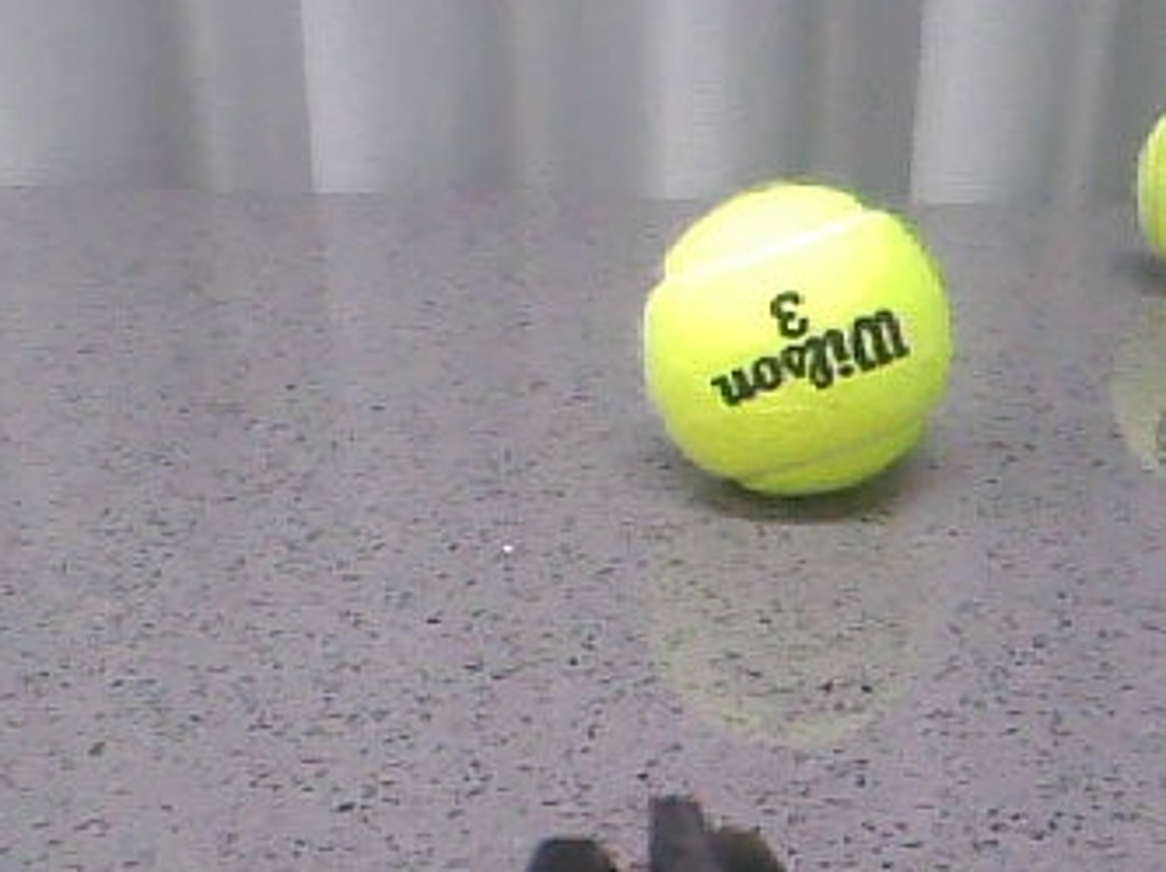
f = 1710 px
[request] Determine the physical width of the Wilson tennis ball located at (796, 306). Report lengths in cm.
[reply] 6.5 centimetres
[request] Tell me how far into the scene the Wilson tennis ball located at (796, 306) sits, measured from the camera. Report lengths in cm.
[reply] 35.1 centimetres
